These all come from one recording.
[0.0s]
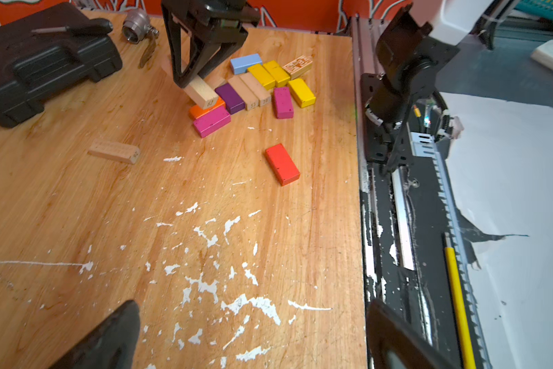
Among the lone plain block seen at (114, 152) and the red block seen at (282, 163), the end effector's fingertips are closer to the red block.
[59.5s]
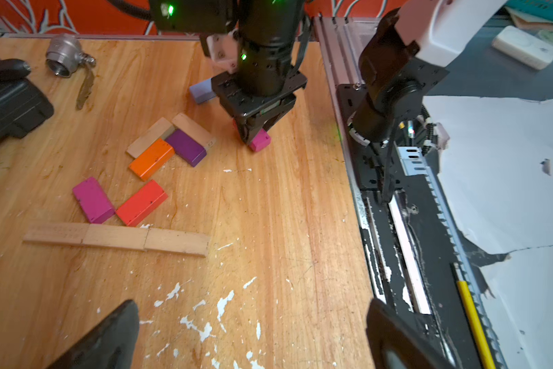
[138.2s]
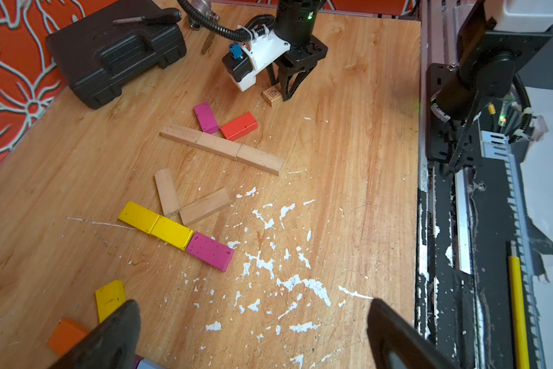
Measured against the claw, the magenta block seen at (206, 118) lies left.
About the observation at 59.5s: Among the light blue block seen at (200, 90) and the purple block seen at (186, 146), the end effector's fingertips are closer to the purple block.
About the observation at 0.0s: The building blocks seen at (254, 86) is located forty centimetres from the end effector's fingertips.
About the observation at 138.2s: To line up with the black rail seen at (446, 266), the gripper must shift right.
